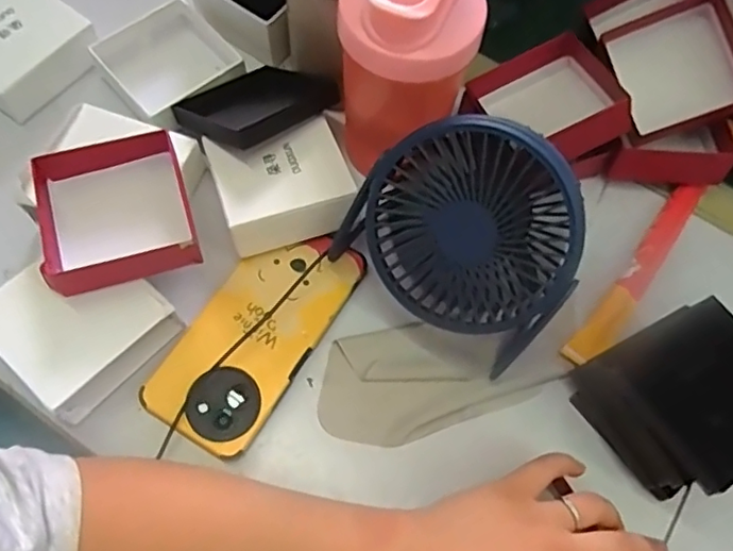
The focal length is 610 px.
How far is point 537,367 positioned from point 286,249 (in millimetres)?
194

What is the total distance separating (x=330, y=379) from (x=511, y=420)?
124 millimetres

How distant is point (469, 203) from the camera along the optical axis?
1.173 feet

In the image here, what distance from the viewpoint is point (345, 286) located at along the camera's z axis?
1.414 feet

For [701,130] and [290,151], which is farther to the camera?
[701,130]

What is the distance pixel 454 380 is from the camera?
1.371ft

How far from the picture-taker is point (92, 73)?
1.670 feet

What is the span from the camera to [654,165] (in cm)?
46.7

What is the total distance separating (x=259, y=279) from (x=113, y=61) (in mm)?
234

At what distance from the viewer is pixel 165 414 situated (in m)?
0.397

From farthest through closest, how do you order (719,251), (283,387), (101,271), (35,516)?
1. (719,251)
2. (283,387)
3. (101,271)
4. (35,516)

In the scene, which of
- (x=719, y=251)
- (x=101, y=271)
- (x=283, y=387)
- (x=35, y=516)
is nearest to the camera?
(x=35, y=516)

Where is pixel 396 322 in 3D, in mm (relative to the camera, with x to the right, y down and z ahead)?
(21, 33, 433)

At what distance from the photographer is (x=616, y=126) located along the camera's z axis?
430 mm

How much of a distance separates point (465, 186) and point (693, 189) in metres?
0.241

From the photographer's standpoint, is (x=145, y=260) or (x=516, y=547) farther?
(x=145, y=260)

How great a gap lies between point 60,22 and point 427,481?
0.440m

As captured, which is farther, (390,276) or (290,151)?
(290,151)

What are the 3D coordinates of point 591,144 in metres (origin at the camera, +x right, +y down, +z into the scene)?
(0.159, -0.093, 0.436)

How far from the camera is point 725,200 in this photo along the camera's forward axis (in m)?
0.504

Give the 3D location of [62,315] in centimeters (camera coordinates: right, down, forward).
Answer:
(-19.1, 2.5, 38.5)

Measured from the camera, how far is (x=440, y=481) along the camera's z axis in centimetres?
39.2

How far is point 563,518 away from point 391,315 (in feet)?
0.559
